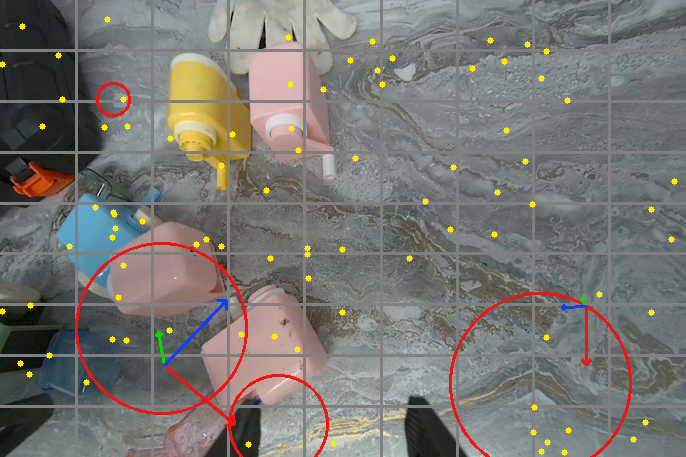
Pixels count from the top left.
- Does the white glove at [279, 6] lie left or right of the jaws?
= left
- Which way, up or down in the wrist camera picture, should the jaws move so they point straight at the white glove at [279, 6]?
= up
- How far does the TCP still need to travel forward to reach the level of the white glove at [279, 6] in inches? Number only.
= 13.9
